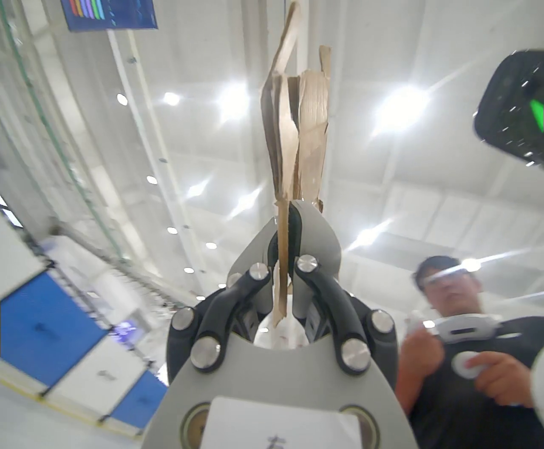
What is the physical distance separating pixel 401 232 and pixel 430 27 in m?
3.66

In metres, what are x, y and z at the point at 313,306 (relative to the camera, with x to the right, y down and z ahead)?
(0.014, 0.036, 0.083)

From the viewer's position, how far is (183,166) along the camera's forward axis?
188.97 inches

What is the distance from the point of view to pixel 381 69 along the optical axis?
3.32 metres

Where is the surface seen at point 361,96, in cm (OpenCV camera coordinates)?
(149.9, -219.7, 364.7)

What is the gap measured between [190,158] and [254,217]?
208.8cm

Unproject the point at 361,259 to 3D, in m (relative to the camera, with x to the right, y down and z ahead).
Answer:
(2.155, 1.061, 5.312)

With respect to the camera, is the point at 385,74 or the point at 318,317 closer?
the point at 318,317

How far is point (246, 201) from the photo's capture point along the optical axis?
5.05 metres

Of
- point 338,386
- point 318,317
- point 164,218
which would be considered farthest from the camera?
point 164,218

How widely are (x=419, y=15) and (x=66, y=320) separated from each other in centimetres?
640.5

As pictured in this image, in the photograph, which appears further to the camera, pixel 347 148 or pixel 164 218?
pixel 164 218

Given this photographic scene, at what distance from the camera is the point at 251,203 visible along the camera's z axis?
5.09 meters

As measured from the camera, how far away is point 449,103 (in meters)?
3.17

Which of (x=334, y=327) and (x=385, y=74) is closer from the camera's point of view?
(x=334, y=327)

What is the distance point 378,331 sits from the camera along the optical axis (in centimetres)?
6.7

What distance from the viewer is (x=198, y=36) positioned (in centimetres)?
329.5

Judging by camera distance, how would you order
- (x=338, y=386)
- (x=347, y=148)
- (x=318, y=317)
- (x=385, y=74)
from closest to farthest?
(x=338, y=386) < (x=318, y=317) < (x=385, y=74) < (x=347, y=148)

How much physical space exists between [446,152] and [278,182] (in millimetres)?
4664

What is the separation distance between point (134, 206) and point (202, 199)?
235.0 cm

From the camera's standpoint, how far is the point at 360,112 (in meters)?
3.78

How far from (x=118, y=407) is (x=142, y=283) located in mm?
3683

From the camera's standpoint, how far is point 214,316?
68 mm
